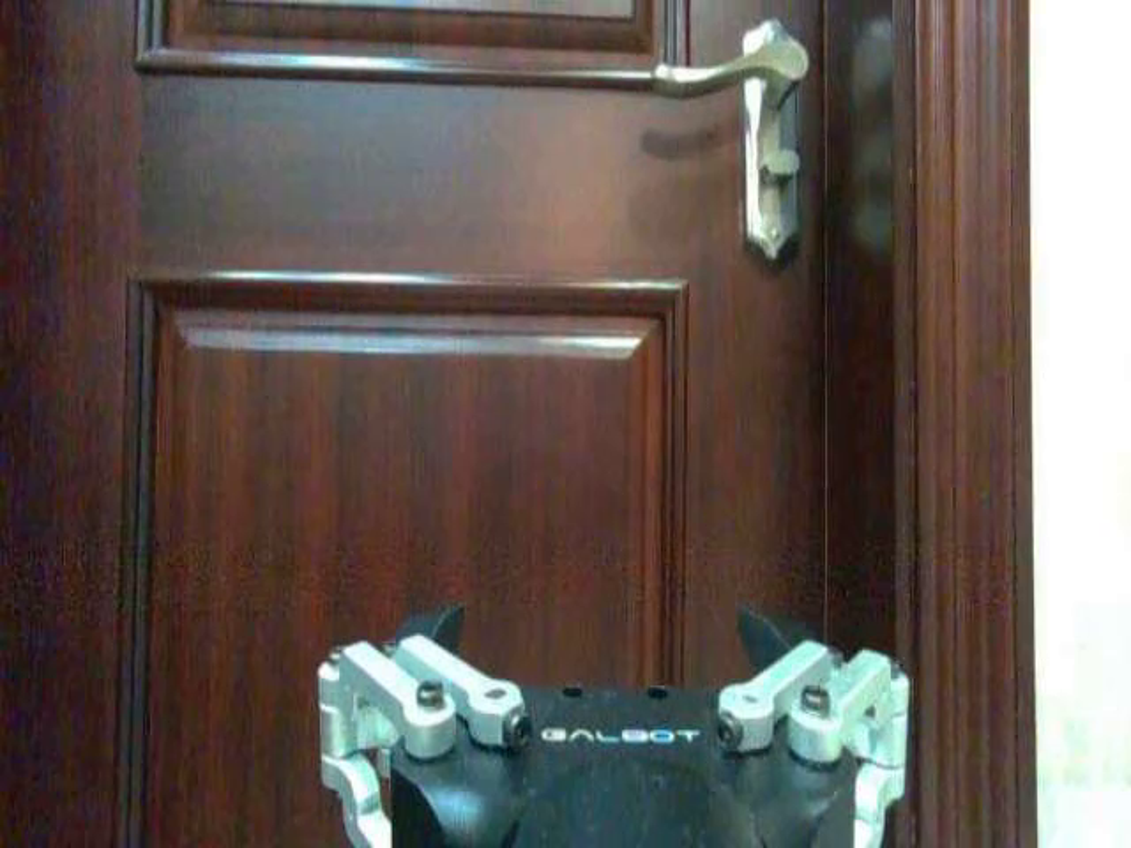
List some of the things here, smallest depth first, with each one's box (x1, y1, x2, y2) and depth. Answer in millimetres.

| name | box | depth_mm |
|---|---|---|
| silver door handle | [652, 19, 809, 260] | 433 |
| brown wooden door | [27, 0, 825, 846] | 473 |

